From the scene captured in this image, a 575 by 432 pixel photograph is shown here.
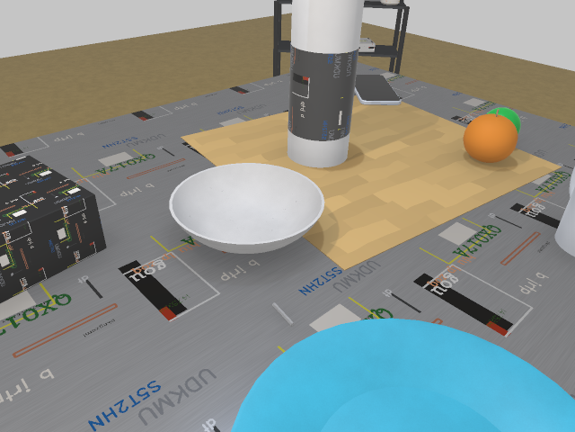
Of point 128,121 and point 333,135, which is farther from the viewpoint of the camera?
point 128,121

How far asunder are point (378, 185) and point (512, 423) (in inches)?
13.67

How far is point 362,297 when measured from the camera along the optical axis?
0.454 m

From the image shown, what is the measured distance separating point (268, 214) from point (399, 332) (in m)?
0.222

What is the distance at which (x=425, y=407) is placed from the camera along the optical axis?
353mm

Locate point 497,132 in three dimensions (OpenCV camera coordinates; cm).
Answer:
(28.4, -11.3, 65.3)

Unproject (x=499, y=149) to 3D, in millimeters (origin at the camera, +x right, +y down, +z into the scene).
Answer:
(291, -90, 659)

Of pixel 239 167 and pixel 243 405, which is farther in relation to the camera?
pixel 239 167

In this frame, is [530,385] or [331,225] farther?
[331,225]

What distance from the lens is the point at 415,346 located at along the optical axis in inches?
15.22

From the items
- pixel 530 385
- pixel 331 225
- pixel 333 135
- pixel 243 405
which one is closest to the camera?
pixel 243 405

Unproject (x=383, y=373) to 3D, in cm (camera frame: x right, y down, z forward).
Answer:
(7.4, 12.1, 37.3)

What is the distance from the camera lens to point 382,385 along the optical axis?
0.367m

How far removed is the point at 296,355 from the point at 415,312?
5.18 inches

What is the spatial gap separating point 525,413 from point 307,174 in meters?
0.393

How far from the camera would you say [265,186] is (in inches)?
22.88

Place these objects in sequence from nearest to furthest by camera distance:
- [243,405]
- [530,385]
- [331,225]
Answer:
[243,405] → [530,385] → [331,225]

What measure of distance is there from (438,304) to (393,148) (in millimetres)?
336

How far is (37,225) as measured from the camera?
432mm

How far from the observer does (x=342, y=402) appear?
0.353m

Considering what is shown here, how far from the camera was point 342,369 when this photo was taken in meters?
0.371

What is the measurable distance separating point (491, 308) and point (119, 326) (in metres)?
0.336

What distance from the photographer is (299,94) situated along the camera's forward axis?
0.624m
